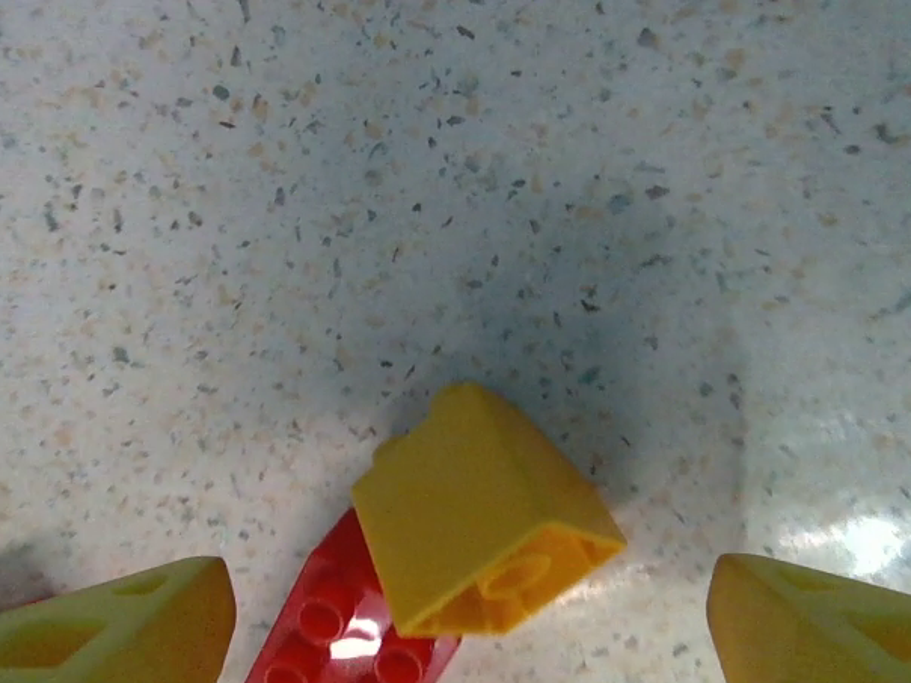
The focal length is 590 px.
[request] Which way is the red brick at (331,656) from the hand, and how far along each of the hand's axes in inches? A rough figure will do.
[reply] 1 in to the left, 1 in down and 0 in forward
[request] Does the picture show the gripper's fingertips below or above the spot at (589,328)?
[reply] below
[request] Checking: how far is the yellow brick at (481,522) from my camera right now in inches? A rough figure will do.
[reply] 4 in
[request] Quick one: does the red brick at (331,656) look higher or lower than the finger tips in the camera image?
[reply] lower
